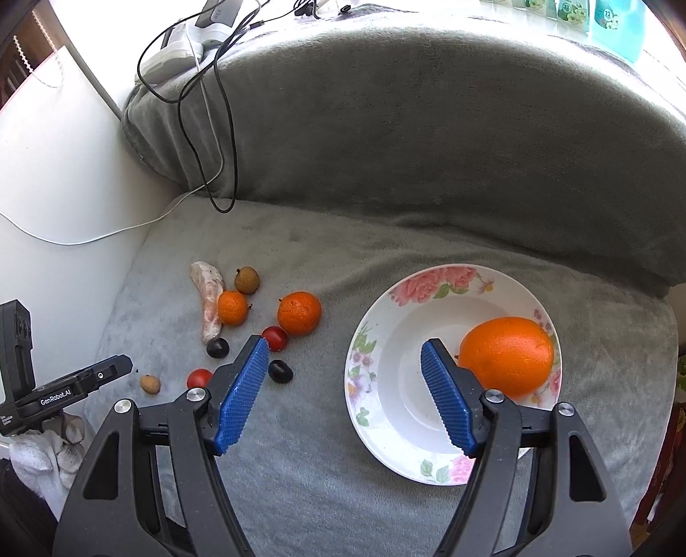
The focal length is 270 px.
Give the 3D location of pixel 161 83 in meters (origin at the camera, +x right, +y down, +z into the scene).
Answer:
(-0.230, -0.245, 0.214)

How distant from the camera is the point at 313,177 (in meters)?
0.287

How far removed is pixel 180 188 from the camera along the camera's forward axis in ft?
1.396

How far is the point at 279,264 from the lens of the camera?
0.956 feet

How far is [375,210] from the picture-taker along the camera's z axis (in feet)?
0.994

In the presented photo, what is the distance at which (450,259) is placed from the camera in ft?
0.804

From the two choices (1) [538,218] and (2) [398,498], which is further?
(1) [538,218]

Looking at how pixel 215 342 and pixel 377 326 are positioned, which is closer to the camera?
pixel 377 326

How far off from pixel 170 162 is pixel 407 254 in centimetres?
37.9

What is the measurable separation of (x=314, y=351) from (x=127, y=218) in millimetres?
395

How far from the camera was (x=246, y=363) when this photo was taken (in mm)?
95

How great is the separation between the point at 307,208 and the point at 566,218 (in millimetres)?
292

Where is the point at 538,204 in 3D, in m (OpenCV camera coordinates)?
(0.176, -0.065, 0.190)

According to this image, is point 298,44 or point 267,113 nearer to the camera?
point 298,44

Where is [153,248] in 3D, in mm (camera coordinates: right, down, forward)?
(-315, -47, 368)

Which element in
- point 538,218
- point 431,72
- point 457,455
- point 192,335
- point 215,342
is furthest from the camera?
point 192,335

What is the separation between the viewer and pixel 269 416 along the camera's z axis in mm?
224

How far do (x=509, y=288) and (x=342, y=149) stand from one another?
0.195m

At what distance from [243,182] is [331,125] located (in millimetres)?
189

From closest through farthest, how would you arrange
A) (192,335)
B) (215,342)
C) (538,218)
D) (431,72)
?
(431,72)
(538,218)
(215,342)
(192,335)

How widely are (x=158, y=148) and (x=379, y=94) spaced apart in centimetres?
34.4

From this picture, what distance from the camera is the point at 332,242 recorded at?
0.286 meters

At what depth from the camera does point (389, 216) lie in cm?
30.0
